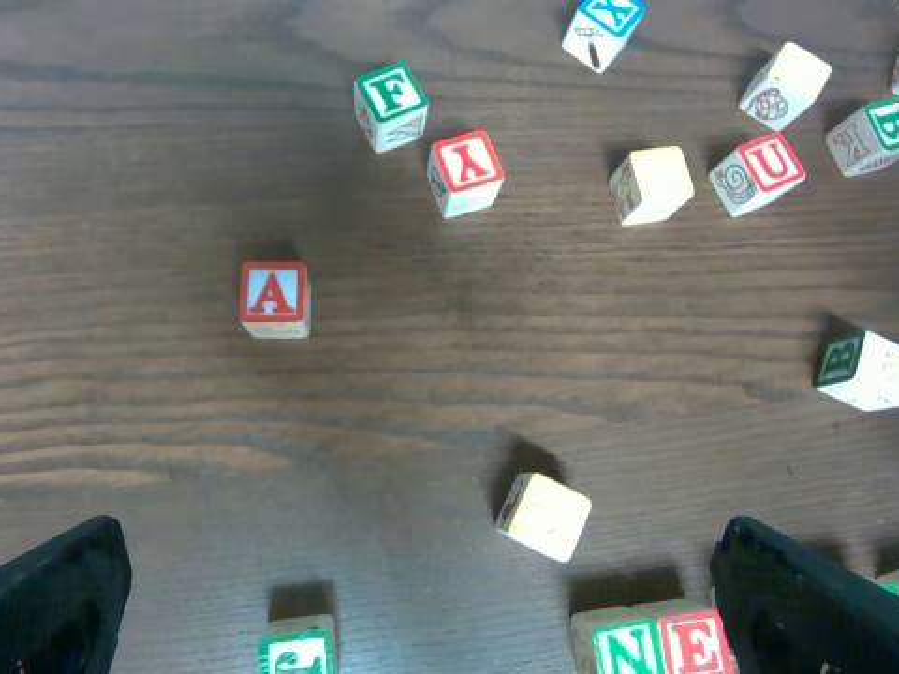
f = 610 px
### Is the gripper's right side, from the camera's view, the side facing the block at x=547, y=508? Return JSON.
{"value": "yes"}

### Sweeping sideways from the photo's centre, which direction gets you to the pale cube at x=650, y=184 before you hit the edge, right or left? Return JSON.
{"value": "right"}

